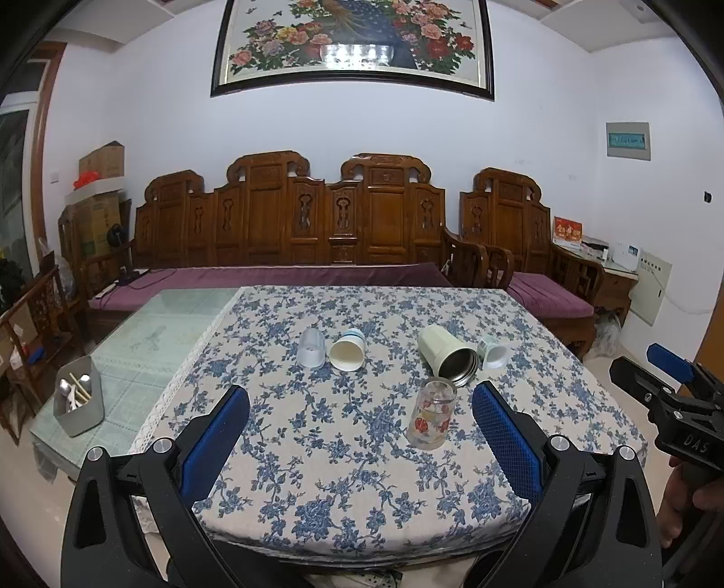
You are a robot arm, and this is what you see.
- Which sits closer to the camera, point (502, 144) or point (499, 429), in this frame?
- The nearer to the camera, of point (502, 144) and point (499, 429), is point (499, 429).
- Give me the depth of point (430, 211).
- The camera is separated from point (430, 211) by 153.2 centimetres.
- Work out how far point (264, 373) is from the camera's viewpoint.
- The camera depth at point (264, 373) is 53.4 centimetres.
